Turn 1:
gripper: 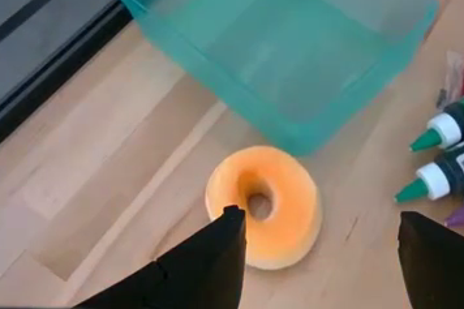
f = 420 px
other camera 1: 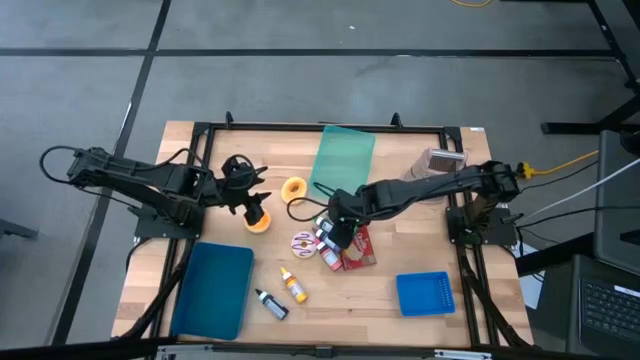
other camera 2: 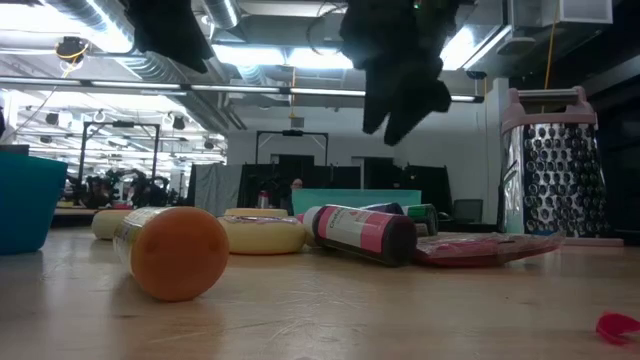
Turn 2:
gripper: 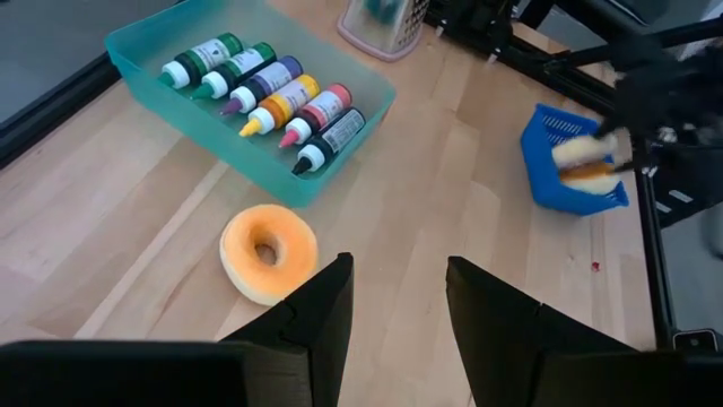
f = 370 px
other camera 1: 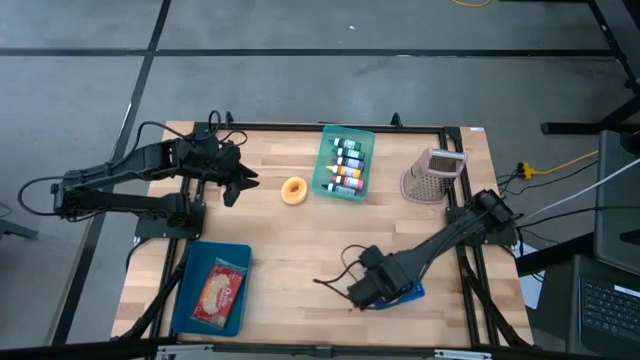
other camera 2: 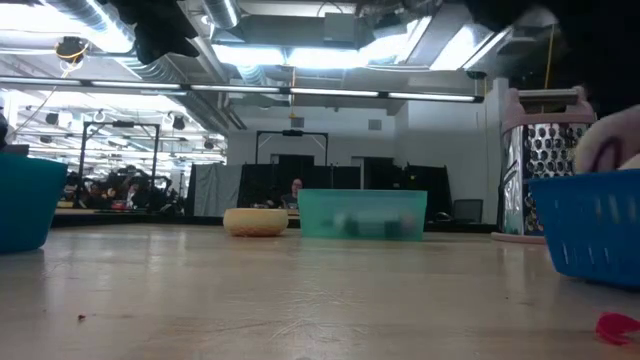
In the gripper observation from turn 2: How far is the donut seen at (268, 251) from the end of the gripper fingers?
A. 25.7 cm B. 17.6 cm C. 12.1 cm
A. 25.7 cm

